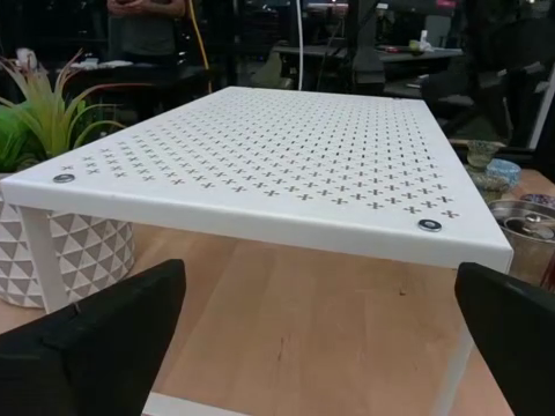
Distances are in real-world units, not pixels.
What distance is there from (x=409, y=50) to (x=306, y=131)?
126.0 centimetres

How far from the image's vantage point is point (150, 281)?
89mm

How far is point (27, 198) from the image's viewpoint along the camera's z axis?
0.184m

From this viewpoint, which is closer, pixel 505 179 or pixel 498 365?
pixel 498 365

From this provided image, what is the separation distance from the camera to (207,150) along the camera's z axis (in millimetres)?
232

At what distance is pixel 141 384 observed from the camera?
83 mm

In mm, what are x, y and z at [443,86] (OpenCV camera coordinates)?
(208, -153, 463)

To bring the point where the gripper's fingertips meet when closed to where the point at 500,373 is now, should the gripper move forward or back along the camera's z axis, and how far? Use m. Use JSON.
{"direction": "back", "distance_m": 0.023}

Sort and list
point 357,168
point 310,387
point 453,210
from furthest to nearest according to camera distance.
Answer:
point 310,387 > point 357,168 > point 453,210

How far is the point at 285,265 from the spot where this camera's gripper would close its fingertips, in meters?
0.285

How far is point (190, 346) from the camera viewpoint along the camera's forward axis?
29.0 cm

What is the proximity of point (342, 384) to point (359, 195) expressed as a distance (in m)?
0.157

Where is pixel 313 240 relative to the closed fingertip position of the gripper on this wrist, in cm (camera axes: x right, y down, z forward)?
(0.3, -0.7, 4.3)

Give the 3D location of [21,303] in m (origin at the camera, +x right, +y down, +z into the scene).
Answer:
(-0.220, 0.082, 0.322)

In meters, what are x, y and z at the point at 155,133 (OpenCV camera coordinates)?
(-0.086, -0.052, 0.265)

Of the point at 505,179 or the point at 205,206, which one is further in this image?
the point at 505,179

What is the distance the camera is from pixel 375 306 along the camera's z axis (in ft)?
1.101

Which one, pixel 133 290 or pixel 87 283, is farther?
pixel 87 283

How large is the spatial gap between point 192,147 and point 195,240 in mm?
210

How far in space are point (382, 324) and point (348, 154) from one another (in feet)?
0.540

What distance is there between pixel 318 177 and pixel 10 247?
25.5 centimetres

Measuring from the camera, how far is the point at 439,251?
140mm

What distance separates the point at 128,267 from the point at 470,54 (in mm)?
449

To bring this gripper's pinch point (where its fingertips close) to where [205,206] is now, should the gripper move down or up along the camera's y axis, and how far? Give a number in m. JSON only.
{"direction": "up", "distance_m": 0.021}

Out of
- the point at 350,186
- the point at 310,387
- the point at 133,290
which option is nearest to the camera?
the point at 133,290

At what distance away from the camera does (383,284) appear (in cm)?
36.4

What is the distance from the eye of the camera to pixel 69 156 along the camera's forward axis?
8.62 inches
